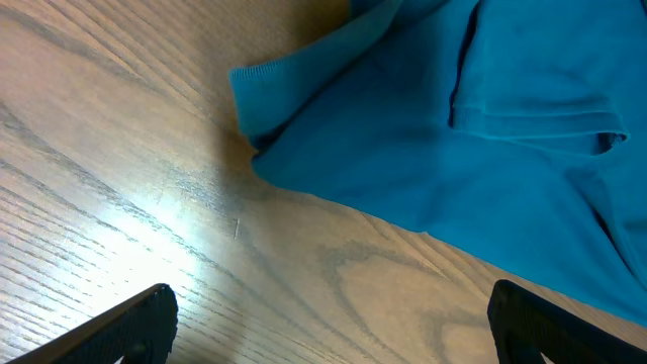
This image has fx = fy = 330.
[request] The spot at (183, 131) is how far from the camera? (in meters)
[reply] Approx. 0.208 m.
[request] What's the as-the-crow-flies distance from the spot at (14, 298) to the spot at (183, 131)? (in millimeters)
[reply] Approx. 136 mm.
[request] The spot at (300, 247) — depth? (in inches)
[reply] Approx. 9.3 in.
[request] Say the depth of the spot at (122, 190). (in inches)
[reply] Approx. 7.9 in.
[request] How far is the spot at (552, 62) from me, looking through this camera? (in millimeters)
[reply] Approx. 274 mm.
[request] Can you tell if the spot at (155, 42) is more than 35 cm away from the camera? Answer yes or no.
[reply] No.
